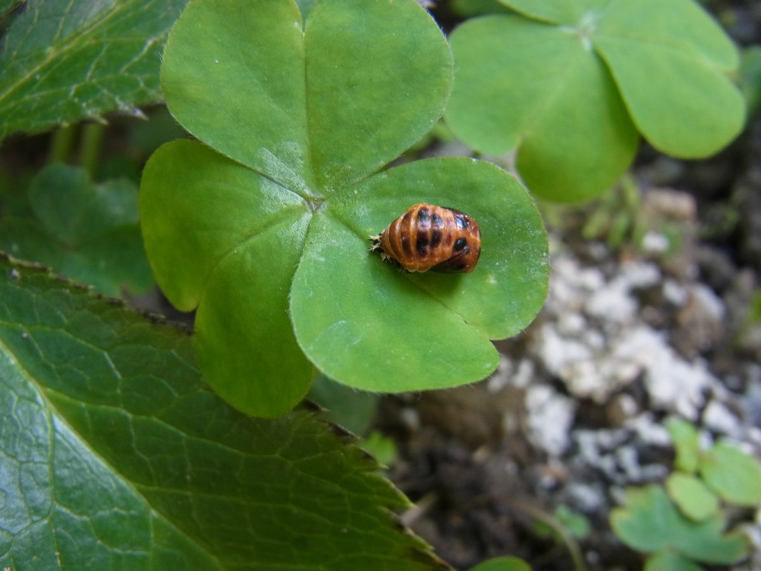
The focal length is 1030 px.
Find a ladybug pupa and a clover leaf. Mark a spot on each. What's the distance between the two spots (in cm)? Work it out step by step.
Ladybug pupa: at (430, 240), depth ≈ 5.6 cm
Clover leaf: at (674, 529), depth ≈ 7.8 cm
Offset in the image plane ≈ 2.9 cm
Depth offset = 7.8 − 5.6 = 2.2 cm
Total distance = √(offset in the image plane² + depth offset²) = √(2.9² + 2.2²) = 3.6 cm
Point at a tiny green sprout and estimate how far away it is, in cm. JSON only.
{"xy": [567, 521], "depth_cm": 8.0}
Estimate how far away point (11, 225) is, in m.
0.077
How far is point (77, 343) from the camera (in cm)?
6.3
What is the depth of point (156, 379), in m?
0.063
